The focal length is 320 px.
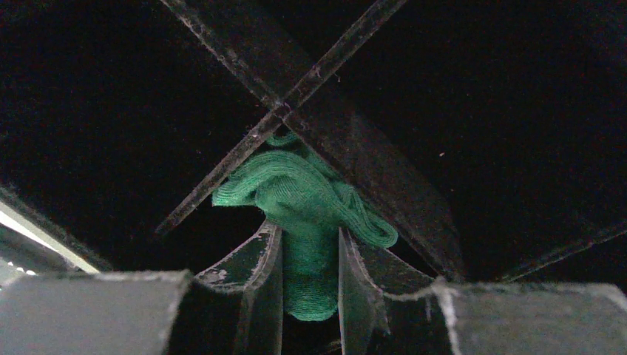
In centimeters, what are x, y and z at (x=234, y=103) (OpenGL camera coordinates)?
(-3.7, 3.3, -14.4)

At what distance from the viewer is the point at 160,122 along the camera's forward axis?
0.15 metres

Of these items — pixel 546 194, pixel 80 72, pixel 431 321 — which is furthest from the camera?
pixel 80 72

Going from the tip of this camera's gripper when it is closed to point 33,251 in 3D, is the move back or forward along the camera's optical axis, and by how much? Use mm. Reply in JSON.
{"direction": "forward", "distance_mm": 97}

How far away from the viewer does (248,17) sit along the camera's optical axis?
102 mm

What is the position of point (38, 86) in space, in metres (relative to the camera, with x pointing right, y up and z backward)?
(-0.102, 0.033, -0.116)

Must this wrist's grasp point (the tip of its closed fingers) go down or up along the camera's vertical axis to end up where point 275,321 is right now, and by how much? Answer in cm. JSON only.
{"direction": "down", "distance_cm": 2.3}

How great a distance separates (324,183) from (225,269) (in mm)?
39

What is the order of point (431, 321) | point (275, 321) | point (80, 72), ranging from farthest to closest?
point (80, 72), point (275, 321), point (431, 321)

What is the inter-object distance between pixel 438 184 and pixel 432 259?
0.174 ft

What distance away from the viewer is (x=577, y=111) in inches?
4.69

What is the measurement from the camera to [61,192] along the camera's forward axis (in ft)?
0.34

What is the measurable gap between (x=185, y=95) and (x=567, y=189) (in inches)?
6.09

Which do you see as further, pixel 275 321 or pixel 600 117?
pixel 600 117

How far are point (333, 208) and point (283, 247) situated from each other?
2.3 cm

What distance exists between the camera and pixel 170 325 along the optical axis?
32 millimetres

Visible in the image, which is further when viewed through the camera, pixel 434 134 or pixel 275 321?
pixel 434 134

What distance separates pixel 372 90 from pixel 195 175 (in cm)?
8.9

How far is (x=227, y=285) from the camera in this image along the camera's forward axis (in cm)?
6.6

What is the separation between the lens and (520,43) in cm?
11.2

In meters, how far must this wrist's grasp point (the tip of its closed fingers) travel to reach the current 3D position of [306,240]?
0.04

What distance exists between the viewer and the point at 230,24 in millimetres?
89

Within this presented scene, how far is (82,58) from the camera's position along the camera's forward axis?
132 mm

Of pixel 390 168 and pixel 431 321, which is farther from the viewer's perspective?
pixel 390 168

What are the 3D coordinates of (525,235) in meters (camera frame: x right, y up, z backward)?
(0.069, -0.019, -0.104)

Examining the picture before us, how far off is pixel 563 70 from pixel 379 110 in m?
0.07

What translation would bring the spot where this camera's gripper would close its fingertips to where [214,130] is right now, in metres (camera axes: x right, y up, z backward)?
(-0.047, 0.039, -0.003)
